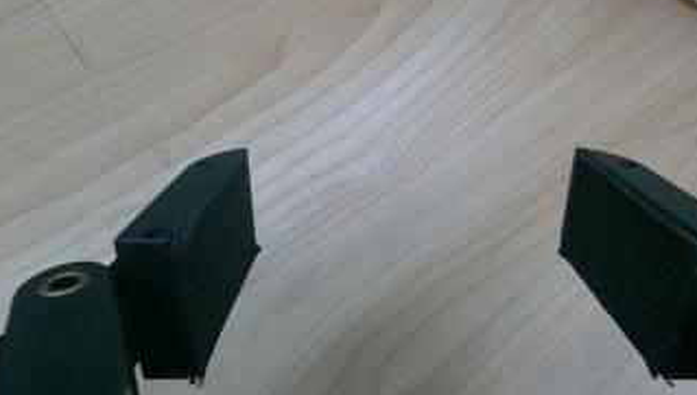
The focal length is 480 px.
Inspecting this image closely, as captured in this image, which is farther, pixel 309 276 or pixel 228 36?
pixel 228 36

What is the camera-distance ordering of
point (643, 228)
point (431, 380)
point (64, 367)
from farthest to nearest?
1. point (431, 380)
2. point (643, 228)
3. point (64, 367)

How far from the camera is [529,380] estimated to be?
0.13m

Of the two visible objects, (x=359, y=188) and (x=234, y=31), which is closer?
(x=359, y=188)

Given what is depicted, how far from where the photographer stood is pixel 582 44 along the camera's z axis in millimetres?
185

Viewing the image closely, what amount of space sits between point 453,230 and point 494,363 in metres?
0.04

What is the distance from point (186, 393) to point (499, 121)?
0.431ft

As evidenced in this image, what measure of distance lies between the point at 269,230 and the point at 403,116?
0.06 meters

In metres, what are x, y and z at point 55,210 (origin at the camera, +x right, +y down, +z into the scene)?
(-0.094, 0.004, 0.157)

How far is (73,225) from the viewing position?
15.5cm

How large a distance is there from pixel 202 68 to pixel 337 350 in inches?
4.71

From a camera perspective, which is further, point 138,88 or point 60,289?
point 138,88

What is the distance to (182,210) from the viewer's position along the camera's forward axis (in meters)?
0.08

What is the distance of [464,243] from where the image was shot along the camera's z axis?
14.6 centimetres

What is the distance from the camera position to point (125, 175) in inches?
6.41

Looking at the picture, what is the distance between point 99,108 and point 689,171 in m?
0.21

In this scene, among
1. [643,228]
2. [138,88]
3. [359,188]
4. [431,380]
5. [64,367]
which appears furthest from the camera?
[138,88]

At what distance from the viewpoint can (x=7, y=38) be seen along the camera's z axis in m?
0.20

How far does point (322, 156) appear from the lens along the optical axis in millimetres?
164

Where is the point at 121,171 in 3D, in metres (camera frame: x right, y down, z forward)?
(-0.077, -0.009, 0.164)

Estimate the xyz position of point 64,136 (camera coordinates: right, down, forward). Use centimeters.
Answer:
(-10.1, -2.2, 17.2)

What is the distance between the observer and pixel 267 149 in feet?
0.55

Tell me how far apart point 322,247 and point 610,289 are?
0.272 ft
